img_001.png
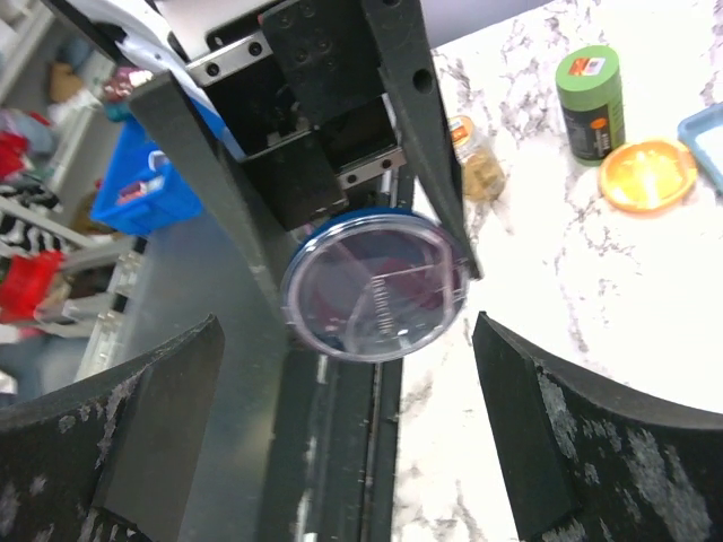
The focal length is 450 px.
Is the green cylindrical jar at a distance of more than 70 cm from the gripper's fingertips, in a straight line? No
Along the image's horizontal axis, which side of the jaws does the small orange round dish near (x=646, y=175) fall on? Right
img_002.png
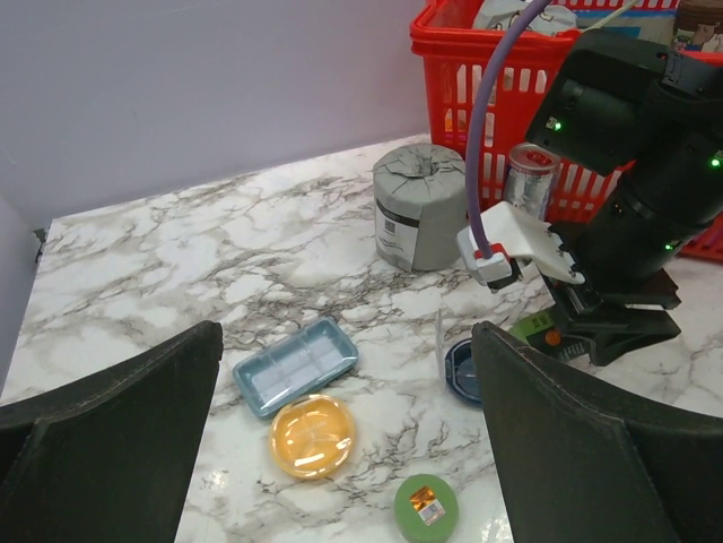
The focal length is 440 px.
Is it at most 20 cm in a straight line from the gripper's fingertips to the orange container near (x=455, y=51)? No
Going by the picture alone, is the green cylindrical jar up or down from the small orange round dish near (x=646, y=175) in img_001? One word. Up
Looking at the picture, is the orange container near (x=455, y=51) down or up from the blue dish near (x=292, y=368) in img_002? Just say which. Up
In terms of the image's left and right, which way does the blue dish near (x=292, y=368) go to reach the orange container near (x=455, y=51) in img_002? Right
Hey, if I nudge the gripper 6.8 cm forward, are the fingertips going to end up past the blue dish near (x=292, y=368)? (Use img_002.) No
